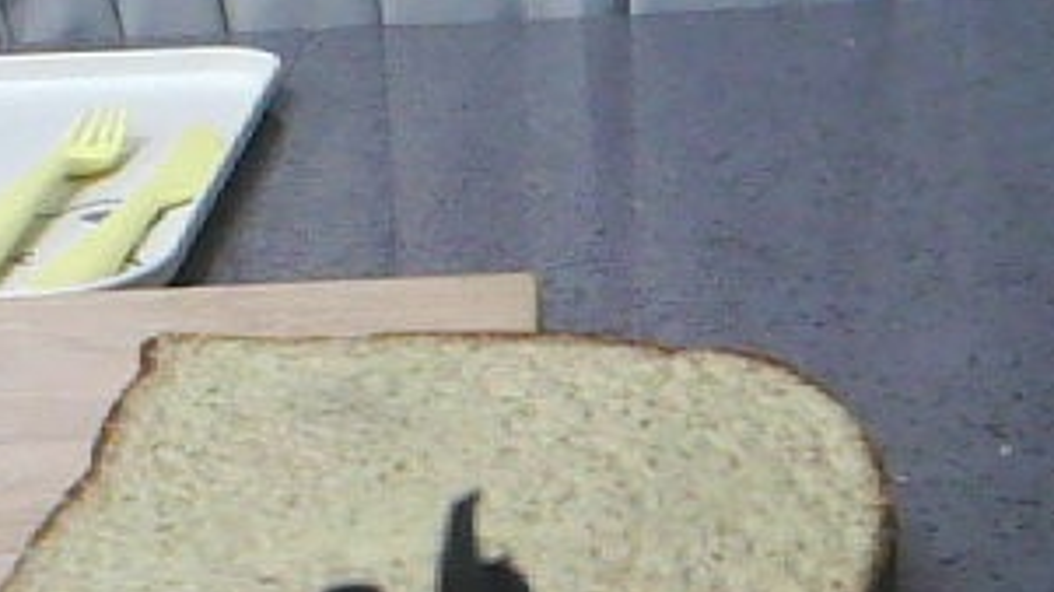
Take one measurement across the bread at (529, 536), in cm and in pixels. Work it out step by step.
Actual size: about 14.1 cm
Edges: (31, 543), (892, 531)
Size in the image = sqrt((892 - 31)^2 + (543 - 531)^2) = 861 px
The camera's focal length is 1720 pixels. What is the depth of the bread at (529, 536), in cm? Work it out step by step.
Distance from the camera = focal length * actual size / size in the image = 1720 * 14.1 / 861 = 28.2 cm
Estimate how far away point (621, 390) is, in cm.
32.8
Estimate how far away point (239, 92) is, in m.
0.660
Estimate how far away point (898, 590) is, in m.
0.317
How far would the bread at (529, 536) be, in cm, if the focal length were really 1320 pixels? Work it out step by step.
Distance from the camera = focal length * actual size / size in the image = 1320 * 14.1 / 861 = 21.6 cm
